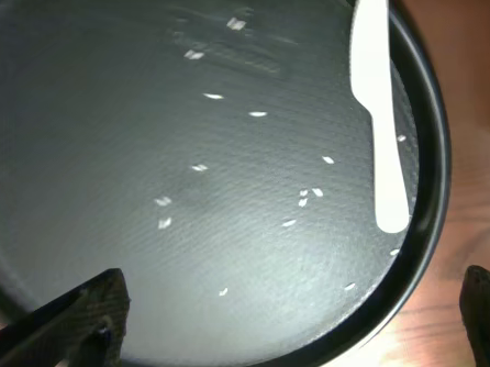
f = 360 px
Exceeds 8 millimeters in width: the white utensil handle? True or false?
True
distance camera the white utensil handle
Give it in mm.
Around 254 millimeters
